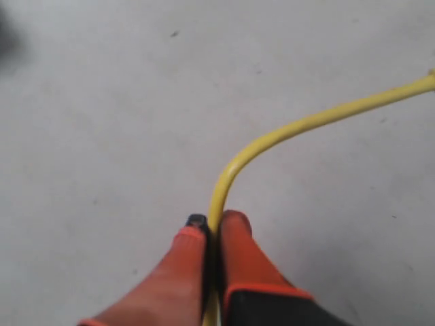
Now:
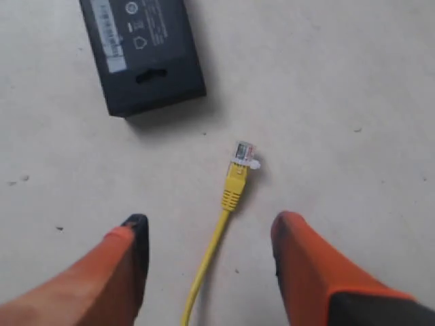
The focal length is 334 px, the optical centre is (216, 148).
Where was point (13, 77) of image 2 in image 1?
out of view
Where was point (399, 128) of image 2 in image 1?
[226, 19]
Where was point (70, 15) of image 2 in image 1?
out of view
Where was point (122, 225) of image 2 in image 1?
on the gripper
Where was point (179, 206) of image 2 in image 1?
[16, 149]
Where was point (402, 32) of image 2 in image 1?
out of view
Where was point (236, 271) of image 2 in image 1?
[93, 204]
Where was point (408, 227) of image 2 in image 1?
[255, 126]
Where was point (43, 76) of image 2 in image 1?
out of view
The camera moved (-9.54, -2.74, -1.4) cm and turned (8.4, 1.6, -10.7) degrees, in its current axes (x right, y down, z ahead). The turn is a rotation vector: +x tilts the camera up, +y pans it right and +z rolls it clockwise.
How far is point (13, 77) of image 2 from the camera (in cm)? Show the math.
Match in image 1: out of view, so can't triangulate
Depth ≈ 20.1 cm
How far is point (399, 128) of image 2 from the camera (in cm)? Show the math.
Match in image 1: (226, 19)
Lens distortion: small
Corrected for the turn = (226, 19) rotated by (-8.4, -1.6, 10.7) degrees = (235, 75)
Parallax in x = 235 - 399 = -164 px
Pixels from centre = 235 - 216 = 19 px
Depth = (focal length * move right - pixels from centre * move ahead) / parallax = (334 * (-9.54) - 19 * (-1.4)) / (-164) = (-3186.36 - (-26.6)) / (-164) = -3159.76 / (-164) = 19.3 cm
